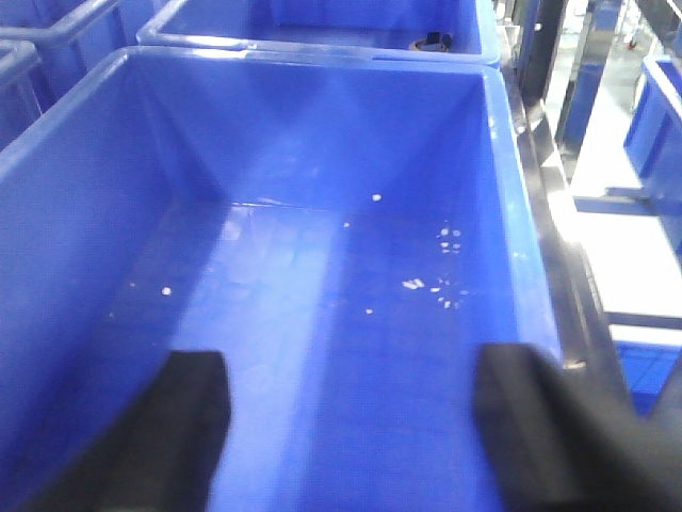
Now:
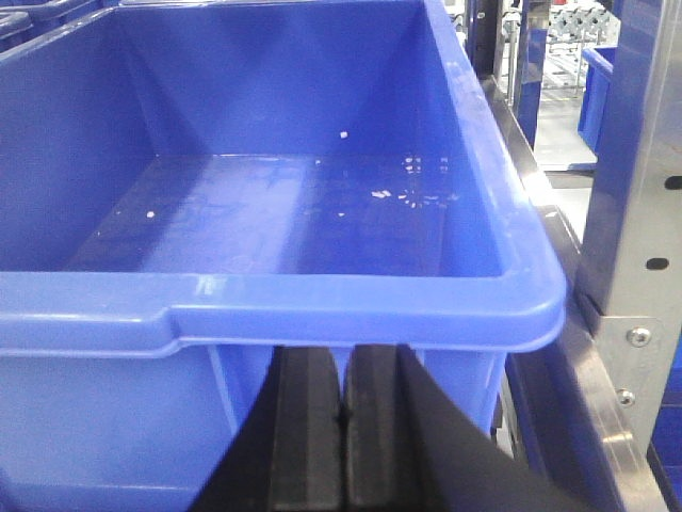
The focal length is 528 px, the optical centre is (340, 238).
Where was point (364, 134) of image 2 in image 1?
[399, 198]
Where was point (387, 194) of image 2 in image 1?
[419, 285]
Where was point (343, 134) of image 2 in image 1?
[376, 197]
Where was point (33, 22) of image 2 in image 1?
[41, 55]
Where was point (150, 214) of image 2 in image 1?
[167, 291]
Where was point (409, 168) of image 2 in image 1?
[445, 244]
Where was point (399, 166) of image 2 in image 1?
[433, 241]
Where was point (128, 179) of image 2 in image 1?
[143, 237]
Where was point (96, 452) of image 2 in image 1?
out of view
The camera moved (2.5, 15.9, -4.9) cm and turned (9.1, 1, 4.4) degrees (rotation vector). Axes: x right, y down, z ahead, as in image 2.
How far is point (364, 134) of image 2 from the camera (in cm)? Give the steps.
Same point in image 1: (399, 198)
Lens distortion: small
With the camera's turn undone = (399, 198) rotated by (-9.1, -1, -4.4) degrees = (390, 278)
Shift in y = 278 - 134 = 144 px
Pixels from centre = 278 - 238 = 40 px
Depth = (focal length * move down - pixels from centre * move ahead) / shift = (528 * 15.9 - 40 * (-4.9)) / 144 = (8395.2 - (-196)) / 144 = 8591.2 / 144 = 59.7 cm
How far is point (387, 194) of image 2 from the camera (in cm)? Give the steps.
Same point in image 1: (419, 285)
Lens distortion: small
With the camera's turn undone = (419, 285) rotated by (-9.1, -1, -4.4) degrees = (418, 365)
Shift in y = 365 - 194 = 171 px
Pixels from centre = 365 - 238 = 127 px
Depth = (focal length * move down - pixels from centre * move ahead) / shift = (528 * 15.9 - 127 * (-4.9)) / 171 = (8395.2 - (-622.3)) / 171 = 9017.5 / 171 = 52.7 cm
